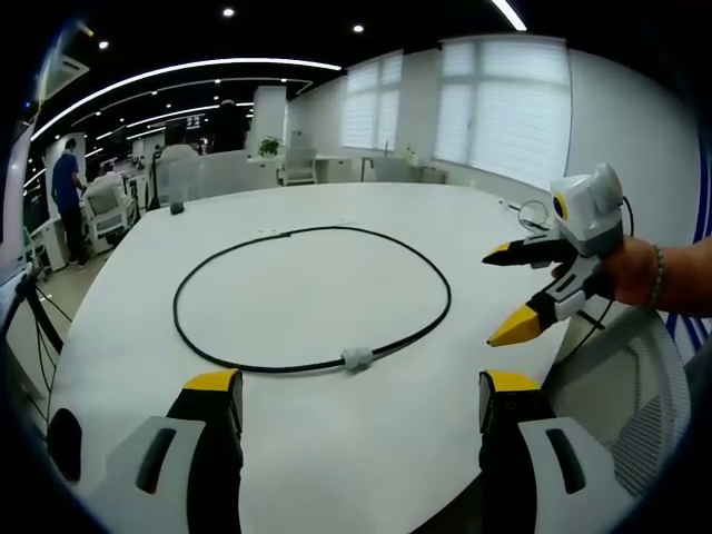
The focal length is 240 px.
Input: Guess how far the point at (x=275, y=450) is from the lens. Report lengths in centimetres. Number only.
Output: 14.7
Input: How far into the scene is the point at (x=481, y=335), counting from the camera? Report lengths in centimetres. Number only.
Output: 29.3
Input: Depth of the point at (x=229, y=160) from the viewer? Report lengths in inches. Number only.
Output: 39.2
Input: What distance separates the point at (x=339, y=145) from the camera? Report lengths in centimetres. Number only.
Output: 447.9
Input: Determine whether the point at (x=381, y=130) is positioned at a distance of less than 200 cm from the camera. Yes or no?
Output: No
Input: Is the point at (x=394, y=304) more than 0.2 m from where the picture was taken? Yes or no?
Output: Yes
